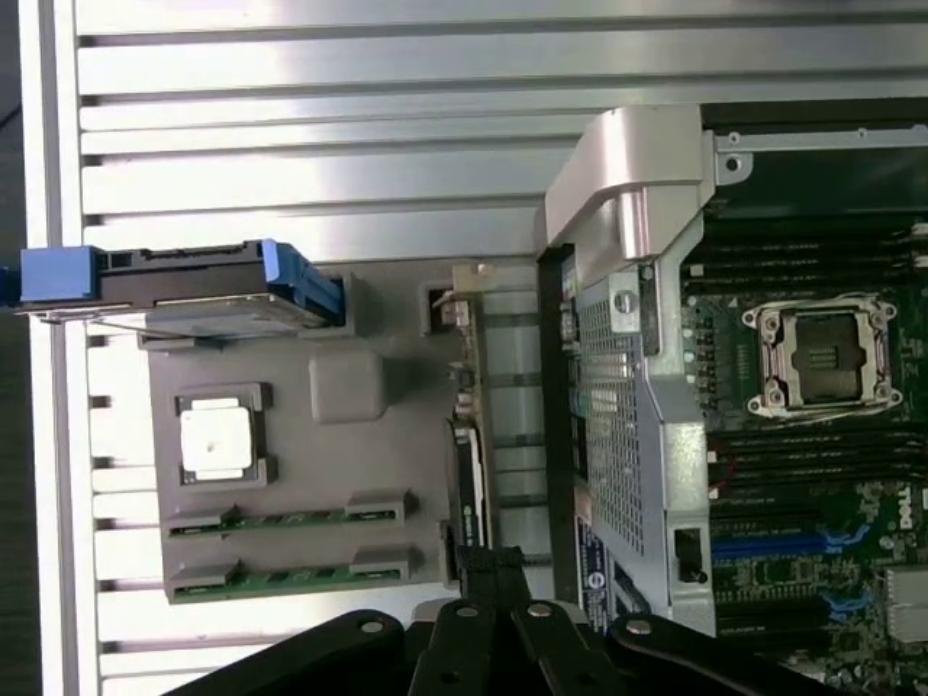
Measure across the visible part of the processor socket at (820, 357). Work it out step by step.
Real size ≈ 8.3 cm
Edges: (761, 362), (887, 353)
Apparent size = sqrt((887 - 761)^2 + (362 - 353)^2) = 126 px
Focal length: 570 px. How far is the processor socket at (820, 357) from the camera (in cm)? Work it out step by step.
Distance from the camera = focal length * real size / apparent size = 570 * 8.3 / 126 = 37.5 cm
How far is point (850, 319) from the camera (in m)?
0.36
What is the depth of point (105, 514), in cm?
36.9
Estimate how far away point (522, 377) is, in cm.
38.0
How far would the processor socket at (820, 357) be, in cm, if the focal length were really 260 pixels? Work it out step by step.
Distance from the camera = focal length * real size / apparent size = 260 * 8.3 / 126 = 17.1 cm
